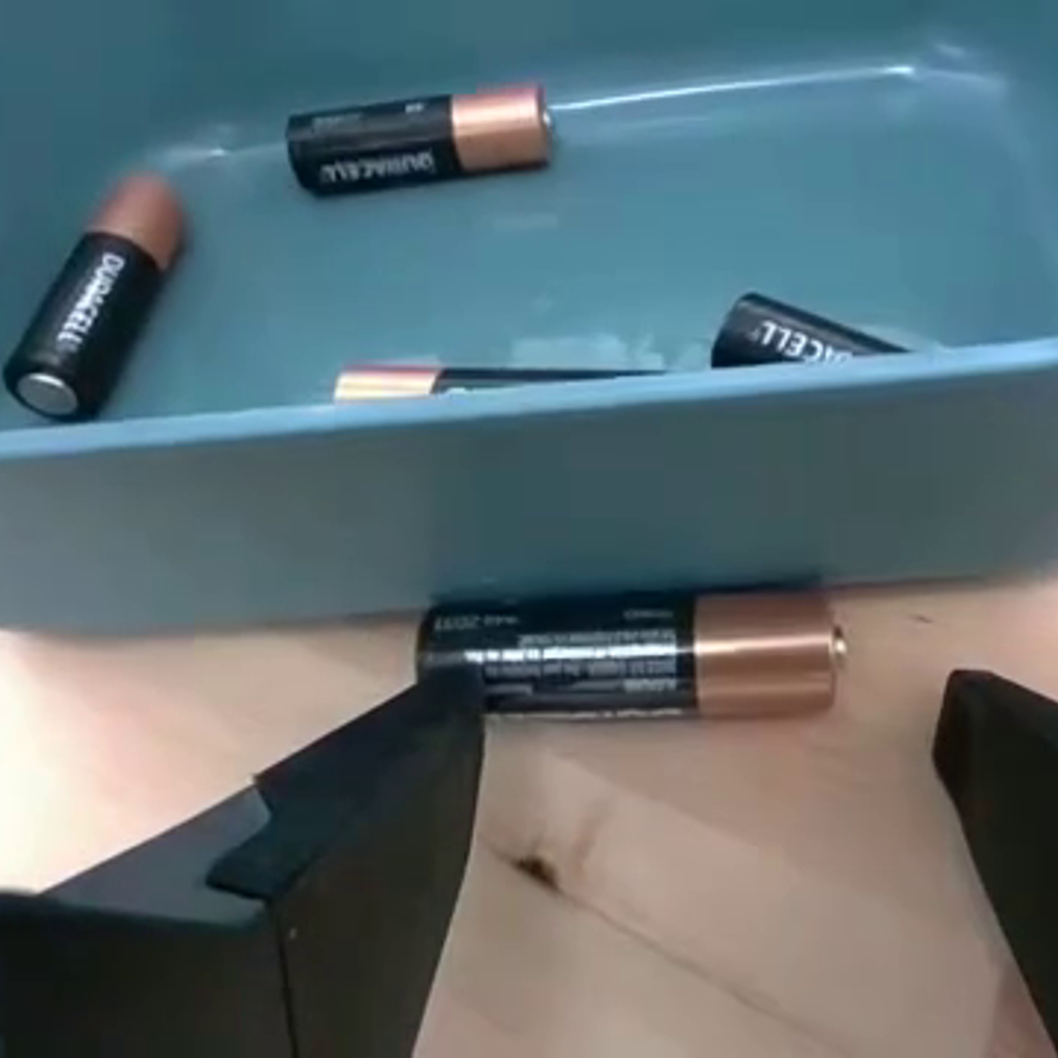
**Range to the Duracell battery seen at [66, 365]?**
The Duracell battery seen at [66, 365] sits about 14.7cm away.

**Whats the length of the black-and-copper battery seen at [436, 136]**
Around 4.8cm long.

